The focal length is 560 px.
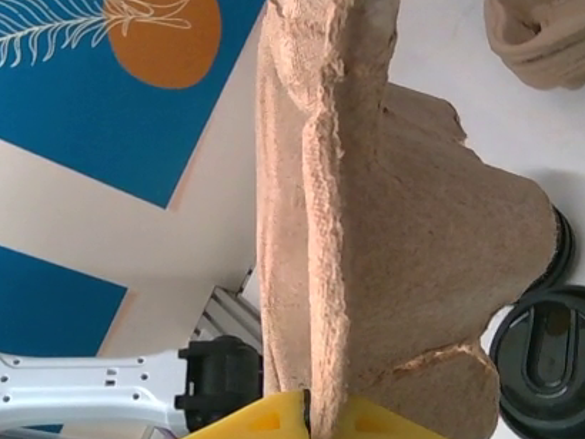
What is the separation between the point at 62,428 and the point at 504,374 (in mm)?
726

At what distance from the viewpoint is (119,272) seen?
0.791 metres

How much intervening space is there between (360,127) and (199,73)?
0.751 m

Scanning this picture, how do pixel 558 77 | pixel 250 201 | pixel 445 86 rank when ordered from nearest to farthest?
1. pixel 558 77
2. pixel 445 86
3. pixel 250 201

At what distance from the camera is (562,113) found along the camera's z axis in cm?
48.2

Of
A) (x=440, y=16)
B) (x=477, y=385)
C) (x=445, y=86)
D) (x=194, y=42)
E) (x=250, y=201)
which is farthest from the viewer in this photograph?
(x=250, y=201)

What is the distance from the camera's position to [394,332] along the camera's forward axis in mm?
88

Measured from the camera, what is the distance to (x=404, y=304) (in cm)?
8.6

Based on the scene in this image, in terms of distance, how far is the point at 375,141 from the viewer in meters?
0.075

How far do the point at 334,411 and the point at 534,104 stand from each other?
1.660ft

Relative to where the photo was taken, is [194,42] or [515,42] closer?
[515,42]

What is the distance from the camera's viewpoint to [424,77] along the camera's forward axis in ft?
2.157

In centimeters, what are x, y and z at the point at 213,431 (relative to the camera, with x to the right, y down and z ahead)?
(-1.1, 2.9, 7.7)

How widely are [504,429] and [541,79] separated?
10.93 inches

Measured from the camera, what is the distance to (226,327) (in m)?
0.801

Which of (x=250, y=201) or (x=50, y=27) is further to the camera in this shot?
(x=250, y=201)

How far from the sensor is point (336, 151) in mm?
67

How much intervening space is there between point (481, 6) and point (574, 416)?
500mm

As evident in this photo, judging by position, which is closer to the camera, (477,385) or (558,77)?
(477,385)

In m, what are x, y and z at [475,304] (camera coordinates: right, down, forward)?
(0.034, 0.016, 0.102)

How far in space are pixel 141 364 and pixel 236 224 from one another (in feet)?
1.229

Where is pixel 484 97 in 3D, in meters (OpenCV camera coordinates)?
(0.196, -0.125, 0.566)

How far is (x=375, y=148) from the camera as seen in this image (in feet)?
0.247
